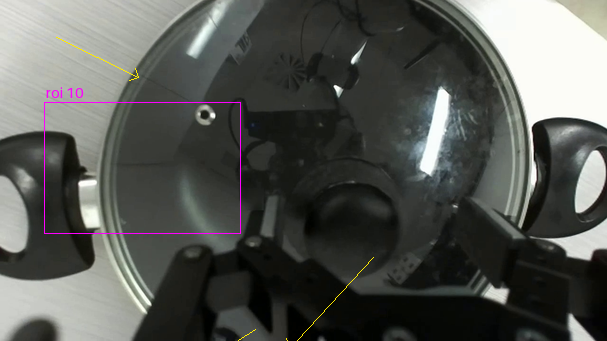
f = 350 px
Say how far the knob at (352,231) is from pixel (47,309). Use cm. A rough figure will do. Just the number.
31
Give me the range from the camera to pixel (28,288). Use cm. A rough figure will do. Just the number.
31
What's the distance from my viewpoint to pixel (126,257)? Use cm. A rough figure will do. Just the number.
20
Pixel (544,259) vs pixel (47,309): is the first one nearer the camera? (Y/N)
Y
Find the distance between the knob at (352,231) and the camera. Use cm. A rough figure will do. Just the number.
16
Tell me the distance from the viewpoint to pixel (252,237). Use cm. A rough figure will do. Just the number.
12
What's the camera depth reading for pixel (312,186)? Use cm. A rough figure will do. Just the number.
17
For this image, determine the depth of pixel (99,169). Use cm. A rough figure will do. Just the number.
18
